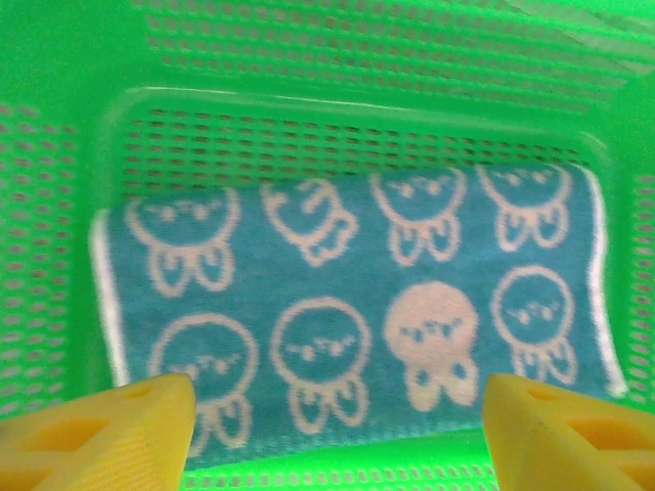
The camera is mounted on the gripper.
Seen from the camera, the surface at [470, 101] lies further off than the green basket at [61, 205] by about 4.3 cm.
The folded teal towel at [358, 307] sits 20.7 cm from the camera.
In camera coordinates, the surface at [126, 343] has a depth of 18.2 cm.
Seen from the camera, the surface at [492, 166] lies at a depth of 22.0 cm.
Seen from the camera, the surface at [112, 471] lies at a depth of 6.2 cm.
